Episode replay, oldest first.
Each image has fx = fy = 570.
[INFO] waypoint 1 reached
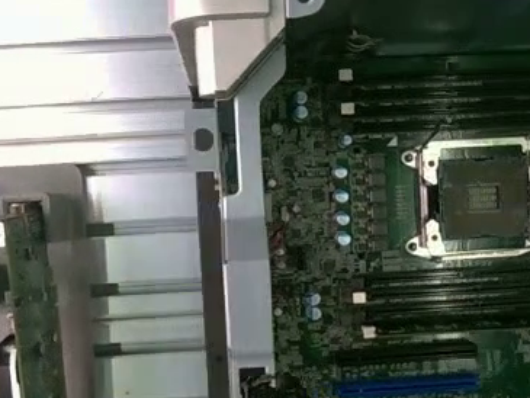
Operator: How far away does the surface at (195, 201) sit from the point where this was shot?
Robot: 37.5 cm
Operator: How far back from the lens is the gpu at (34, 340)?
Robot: 30.2 cm
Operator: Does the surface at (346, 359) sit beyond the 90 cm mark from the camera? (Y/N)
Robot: N
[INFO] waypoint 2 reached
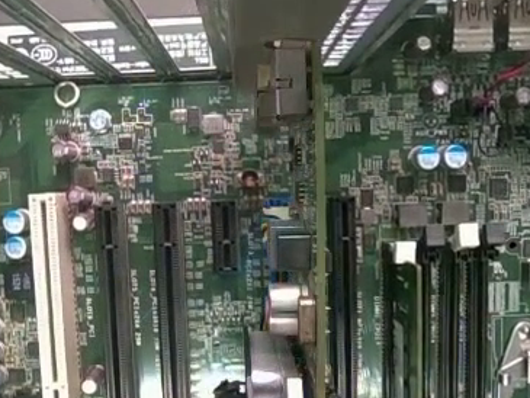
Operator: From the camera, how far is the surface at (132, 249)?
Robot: 20.5 cm
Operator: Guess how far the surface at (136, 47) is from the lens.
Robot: 15.9 cm
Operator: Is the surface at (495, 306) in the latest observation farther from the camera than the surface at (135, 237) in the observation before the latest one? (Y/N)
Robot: N
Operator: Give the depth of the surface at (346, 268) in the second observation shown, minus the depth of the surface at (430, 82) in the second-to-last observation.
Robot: -16.1 cm
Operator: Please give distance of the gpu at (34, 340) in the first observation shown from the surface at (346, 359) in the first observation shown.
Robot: 18.7 cm
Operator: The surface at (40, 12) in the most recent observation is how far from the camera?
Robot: 12.4 cm
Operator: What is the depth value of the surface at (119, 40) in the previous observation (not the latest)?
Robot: 37.3 cm
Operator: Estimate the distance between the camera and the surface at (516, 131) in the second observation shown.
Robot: 19.5 cm
